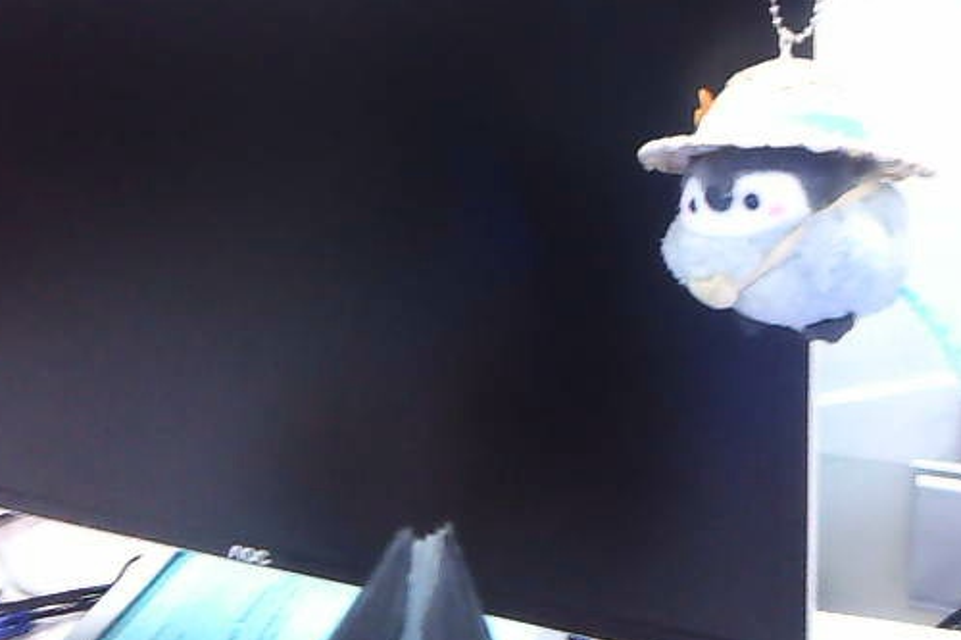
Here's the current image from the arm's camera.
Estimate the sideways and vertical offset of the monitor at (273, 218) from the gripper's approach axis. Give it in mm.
Left 88 mm / down 104 mm
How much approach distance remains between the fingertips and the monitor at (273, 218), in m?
0.229 m
